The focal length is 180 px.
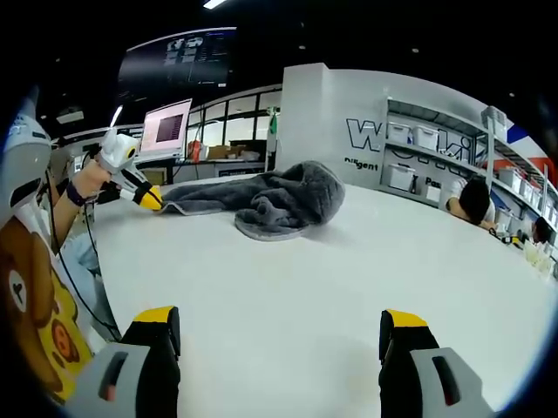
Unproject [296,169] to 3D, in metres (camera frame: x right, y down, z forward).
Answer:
(0.030, -0.104, 0.341)

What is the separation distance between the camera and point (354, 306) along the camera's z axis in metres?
0.158

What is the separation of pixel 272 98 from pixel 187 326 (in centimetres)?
417.3

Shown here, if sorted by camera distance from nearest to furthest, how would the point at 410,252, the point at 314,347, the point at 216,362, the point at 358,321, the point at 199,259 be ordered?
the point at 216,362 < the point at 314,347 < the point at 358,321 < the point at 199,259 < the point at 410,252

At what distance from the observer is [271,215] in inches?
12.22

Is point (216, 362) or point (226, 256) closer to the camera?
point (216, 362)

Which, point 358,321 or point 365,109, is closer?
point 358,321

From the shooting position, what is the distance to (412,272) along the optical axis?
0.698ft

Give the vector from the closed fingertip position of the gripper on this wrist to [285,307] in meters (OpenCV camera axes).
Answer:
(-0.007, 0.022, 0.028)

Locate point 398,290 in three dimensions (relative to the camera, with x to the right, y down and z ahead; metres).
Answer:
(0.142, 0.080, 0.177)

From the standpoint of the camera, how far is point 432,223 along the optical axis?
18.46 inches

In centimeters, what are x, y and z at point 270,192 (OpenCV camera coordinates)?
(-1.8, -5.7, 33.8)

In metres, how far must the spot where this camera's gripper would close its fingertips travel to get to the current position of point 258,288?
0.062

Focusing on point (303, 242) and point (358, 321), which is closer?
point (358, 321)

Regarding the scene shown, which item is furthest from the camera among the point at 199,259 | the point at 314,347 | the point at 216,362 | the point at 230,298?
the point at 199,259

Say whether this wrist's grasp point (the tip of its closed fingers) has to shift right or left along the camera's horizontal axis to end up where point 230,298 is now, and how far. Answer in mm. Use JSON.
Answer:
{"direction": "left", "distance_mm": 59}

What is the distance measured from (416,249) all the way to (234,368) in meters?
0.353

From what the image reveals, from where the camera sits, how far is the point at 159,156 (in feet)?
1.845

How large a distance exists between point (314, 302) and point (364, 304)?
5.4 cm

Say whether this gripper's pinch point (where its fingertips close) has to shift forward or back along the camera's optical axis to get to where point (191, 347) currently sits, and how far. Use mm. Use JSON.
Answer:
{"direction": "back", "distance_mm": 25}

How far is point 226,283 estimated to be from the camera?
18.1 cm

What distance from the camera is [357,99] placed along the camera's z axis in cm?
205.5

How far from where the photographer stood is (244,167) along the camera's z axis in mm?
2528

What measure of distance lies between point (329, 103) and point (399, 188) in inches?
63.46

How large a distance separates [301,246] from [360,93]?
284.3cm

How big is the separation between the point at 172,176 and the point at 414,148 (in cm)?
220.7

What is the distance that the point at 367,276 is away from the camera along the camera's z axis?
0.207 m
